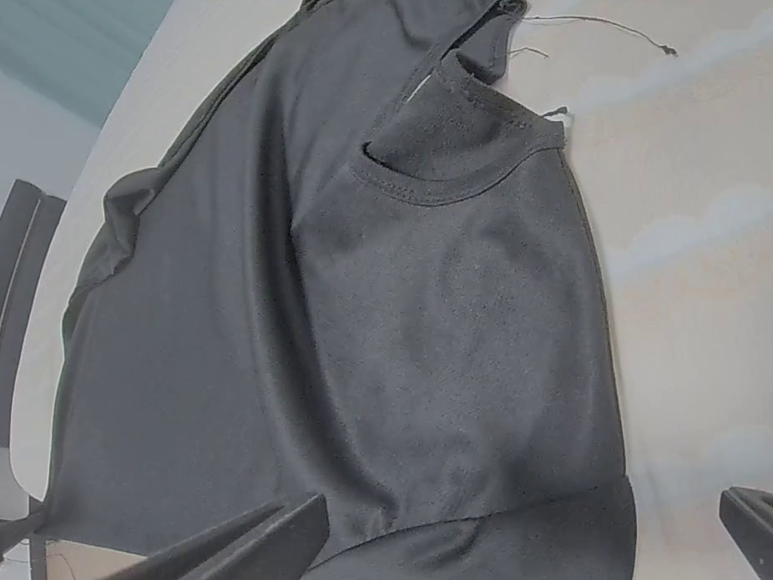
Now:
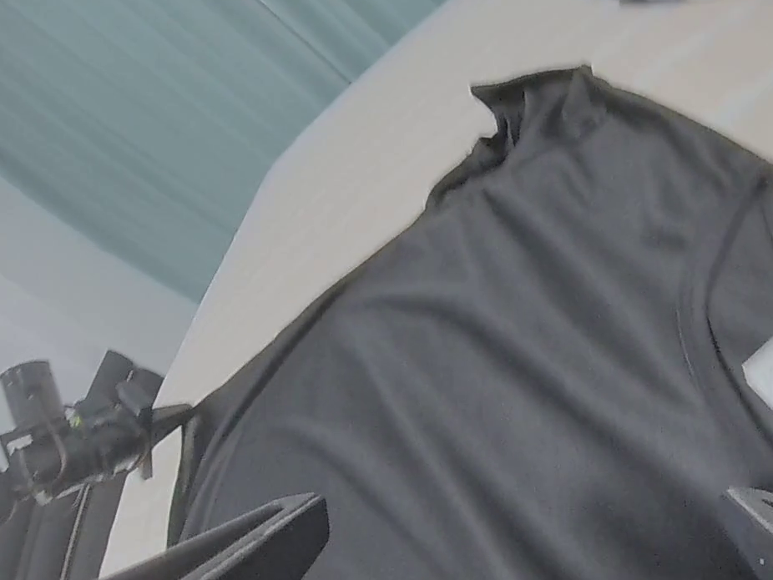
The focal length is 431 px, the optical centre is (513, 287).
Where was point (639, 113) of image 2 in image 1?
out of view
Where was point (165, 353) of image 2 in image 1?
[71, 180]
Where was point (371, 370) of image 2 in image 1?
[232, 139]
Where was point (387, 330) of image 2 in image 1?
[249, 109]
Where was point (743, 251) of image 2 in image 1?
[477, 46]
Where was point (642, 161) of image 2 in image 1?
out of view
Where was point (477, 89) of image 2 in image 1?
out of view
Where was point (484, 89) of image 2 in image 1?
out of view
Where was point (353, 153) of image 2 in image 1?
out of view
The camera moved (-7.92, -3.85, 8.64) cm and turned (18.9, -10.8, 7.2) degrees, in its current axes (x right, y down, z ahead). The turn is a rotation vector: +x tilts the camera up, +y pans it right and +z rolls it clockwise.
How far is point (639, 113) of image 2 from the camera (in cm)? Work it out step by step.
In image 1: out of view, so can't triangulate
Depth by eye ~ 22.7 cm
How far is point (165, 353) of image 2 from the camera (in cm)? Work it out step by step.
In image 1: (71, 180)
Lens distortion: too large to triangulate
Depth by eye ~ 192.4 cm
